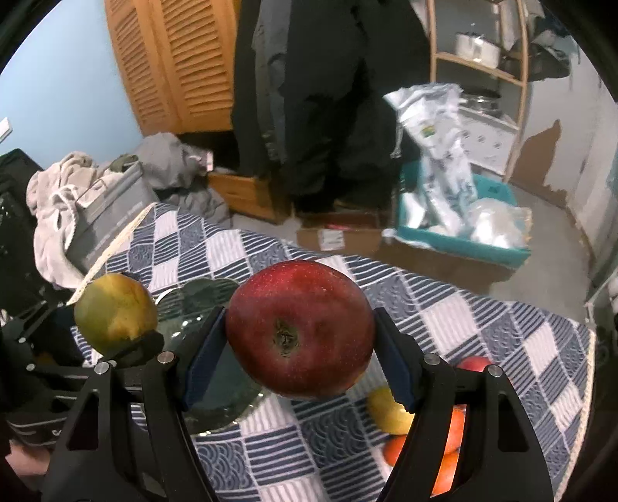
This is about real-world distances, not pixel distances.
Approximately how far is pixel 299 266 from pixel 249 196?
88.2 cm

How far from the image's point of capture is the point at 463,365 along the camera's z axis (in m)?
0.220

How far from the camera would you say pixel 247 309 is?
9.6 cm

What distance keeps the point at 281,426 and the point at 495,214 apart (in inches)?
22.69

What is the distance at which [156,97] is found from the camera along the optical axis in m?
0.721

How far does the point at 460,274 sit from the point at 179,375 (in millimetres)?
593

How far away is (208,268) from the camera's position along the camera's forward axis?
0.423 meters

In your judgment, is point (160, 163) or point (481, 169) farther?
point (160, 163)

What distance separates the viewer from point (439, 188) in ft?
1.517

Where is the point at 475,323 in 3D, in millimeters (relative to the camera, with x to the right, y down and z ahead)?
(270, 113, 279)

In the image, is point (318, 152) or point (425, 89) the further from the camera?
point (318, 152)

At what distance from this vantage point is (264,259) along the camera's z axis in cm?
41.5

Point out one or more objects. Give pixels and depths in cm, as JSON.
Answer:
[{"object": "red apple", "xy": [299, 328], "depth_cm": 8.5}]

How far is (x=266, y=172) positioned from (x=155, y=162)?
437 mm

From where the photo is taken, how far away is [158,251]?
0.482 meters

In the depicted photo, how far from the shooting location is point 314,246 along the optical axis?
0.763 meters

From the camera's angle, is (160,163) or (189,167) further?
(189,167)

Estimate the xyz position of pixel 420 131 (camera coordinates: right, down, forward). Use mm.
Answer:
(242, -235, 388)
